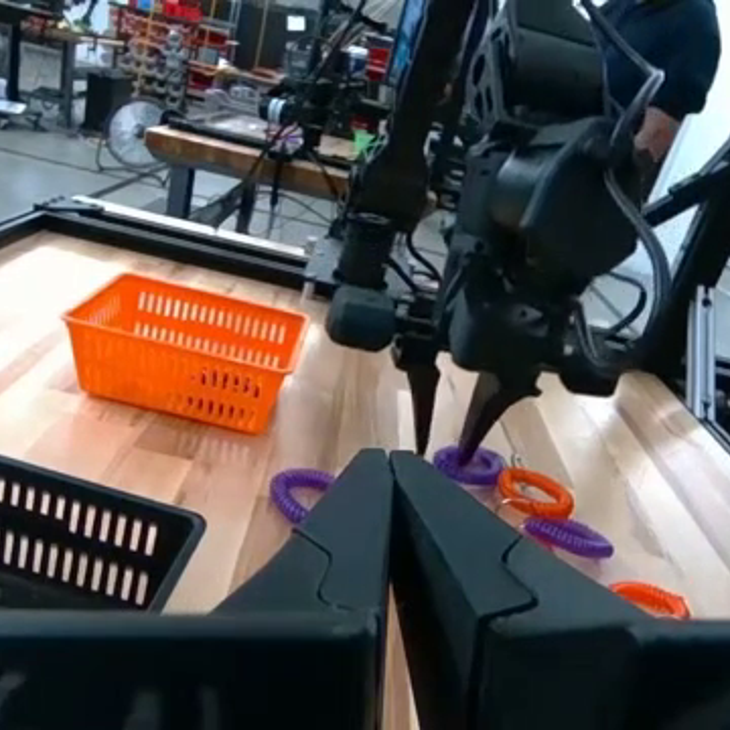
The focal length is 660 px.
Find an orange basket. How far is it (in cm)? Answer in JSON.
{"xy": [185, 351], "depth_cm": 41.7}
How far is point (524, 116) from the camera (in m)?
0.38
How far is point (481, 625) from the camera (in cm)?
6.1
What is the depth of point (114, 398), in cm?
44.8
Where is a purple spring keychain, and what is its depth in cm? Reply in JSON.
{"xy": [564, 534], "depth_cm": 39.9}
